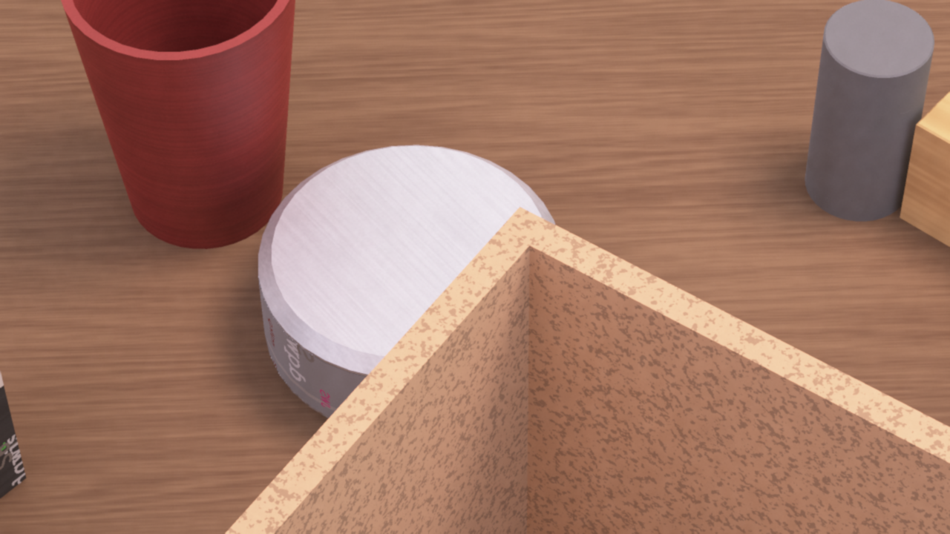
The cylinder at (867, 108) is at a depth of 75 centimetres.
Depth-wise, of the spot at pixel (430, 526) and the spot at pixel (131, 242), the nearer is the spot at pixel (430, 526).
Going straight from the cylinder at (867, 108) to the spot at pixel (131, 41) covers 21 centimetres.
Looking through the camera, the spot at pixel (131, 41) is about 77 centimetres away.
